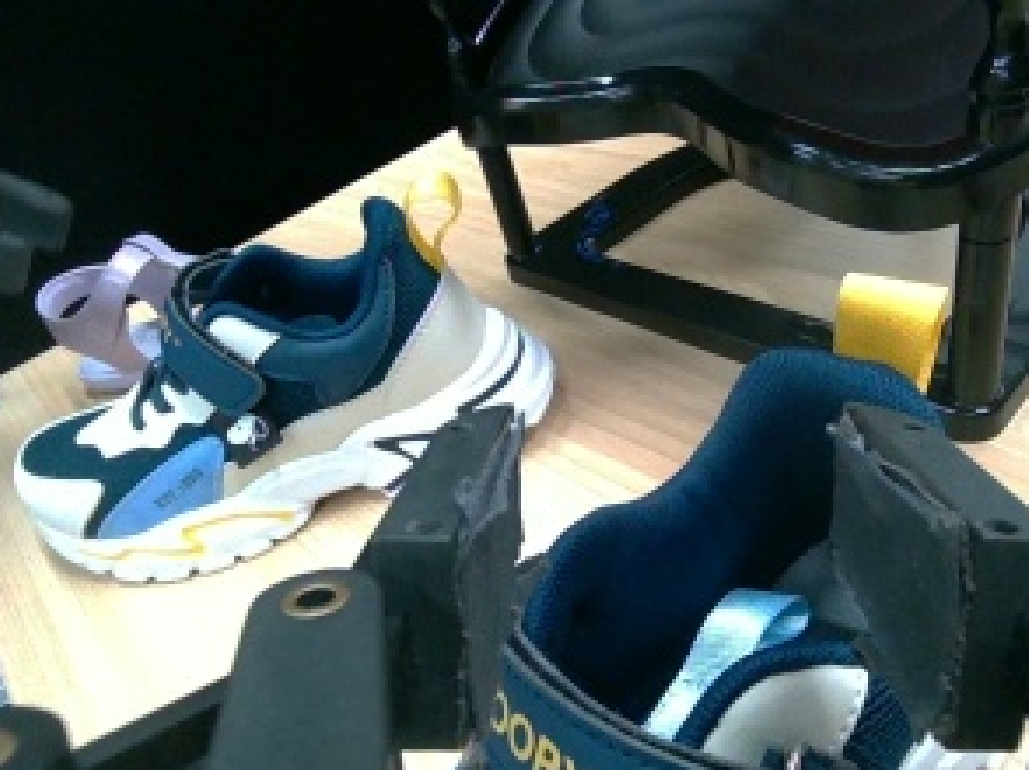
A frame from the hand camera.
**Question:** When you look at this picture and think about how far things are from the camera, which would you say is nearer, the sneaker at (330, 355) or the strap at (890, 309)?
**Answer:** The strap.

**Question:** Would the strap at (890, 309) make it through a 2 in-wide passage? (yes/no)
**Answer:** Yes.

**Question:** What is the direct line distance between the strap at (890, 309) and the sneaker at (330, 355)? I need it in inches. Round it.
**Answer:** 8 in.

